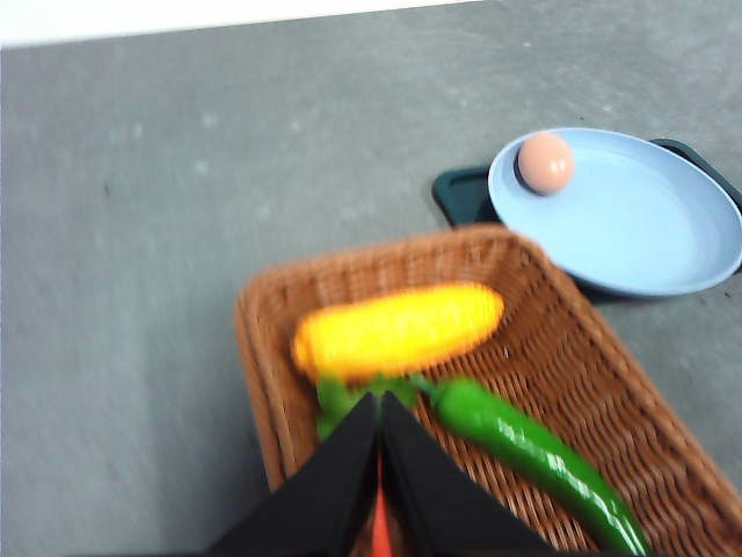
Estimate depth: the basket at x=580, y=349. Give it in cm.
30.6
I need the width of the egg at x=545, y=161. Give it in cm.
4.9
Estimate depth: the egg at x=545, y=161. Give it in cm.
45.0
